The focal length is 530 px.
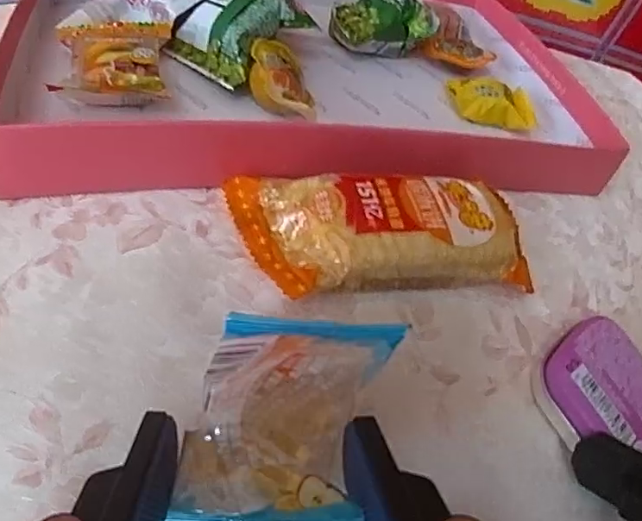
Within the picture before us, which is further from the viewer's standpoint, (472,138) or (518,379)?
(472,138)

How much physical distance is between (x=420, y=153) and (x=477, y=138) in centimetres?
2.4

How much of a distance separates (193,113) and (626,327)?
202mm

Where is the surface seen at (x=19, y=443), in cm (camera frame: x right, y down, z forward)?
(-7.7, 4.7, 11.4)

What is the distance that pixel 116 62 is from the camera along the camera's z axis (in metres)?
0.18

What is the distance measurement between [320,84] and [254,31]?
44mm

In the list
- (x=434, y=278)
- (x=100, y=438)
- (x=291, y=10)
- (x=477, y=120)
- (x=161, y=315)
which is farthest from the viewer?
(x=477, y=120)

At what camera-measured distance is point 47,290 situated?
0.14m

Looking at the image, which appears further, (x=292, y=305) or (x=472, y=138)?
(x=472, y=138)

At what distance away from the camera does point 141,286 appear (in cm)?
15.3

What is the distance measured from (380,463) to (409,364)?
2.48 inches

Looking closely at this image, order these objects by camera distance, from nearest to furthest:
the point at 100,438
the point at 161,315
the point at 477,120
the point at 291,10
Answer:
the point at 100,438 < the point at 161,315 < the point at 291,10 < the point at 477,120

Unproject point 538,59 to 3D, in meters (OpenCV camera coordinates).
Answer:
(0.133, -0.121, 0.283)

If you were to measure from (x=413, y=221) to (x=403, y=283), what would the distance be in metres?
0.02

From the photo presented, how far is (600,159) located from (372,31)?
0.13 m

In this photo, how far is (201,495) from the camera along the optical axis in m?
0.10

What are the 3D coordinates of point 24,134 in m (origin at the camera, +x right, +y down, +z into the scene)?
(-0.090, -0.041, 0.141)

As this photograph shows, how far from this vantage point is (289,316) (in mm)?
159

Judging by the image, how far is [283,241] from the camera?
16.6cm

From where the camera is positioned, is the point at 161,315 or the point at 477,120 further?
the point at 477,120

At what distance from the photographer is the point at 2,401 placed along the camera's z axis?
119 millimetres

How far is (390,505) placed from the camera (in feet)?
0.28

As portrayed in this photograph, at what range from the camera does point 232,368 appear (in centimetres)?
11.0
